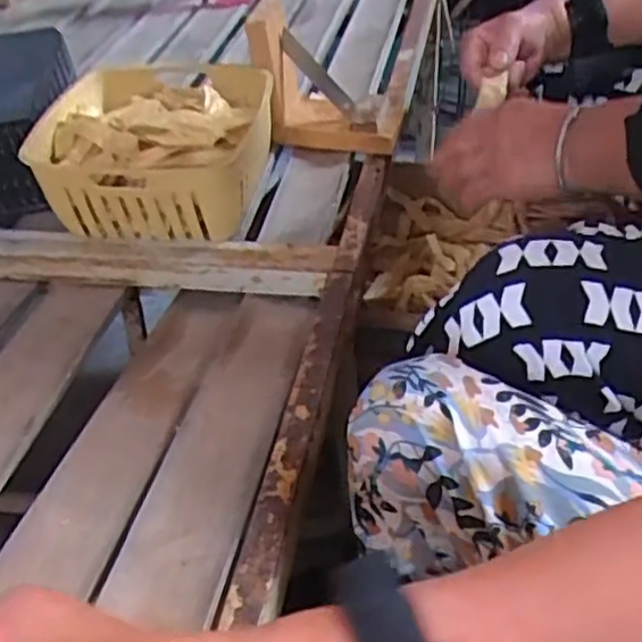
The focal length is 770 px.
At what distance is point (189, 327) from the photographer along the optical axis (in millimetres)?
570

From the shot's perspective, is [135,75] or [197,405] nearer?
[197,405]

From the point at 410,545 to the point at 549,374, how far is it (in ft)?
0.426

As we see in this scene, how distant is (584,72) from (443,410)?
520 mm

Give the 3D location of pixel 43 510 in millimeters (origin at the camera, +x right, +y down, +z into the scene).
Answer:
(-158, 109, 440)

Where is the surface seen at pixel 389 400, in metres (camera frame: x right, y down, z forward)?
(0.036, 0.042, 0.399)

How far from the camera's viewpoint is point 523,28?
718 millimetres

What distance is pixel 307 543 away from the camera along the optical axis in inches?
32.79

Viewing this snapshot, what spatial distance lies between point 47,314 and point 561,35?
537mm

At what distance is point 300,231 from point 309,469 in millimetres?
262

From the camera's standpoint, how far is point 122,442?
1.576 feet

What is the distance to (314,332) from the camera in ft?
1.804

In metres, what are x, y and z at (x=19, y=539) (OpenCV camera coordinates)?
(-0.165, 0.120, 0.423)

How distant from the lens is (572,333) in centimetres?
43.1

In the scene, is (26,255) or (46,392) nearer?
(46,392)

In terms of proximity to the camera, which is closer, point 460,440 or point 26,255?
point 460,440

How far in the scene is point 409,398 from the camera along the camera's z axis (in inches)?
15.54

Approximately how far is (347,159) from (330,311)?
0.703 feet

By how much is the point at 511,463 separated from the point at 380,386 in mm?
82

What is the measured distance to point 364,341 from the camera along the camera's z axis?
0.720 m

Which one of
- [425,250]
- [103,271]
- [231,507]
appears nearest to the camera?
[231,507]

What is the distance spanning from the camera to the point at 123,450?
1.555 ft

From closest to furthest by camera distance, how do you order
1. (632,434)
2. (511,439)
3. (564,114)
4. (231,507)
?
(511,439) → (231,507) → (632,434) → (564,114)
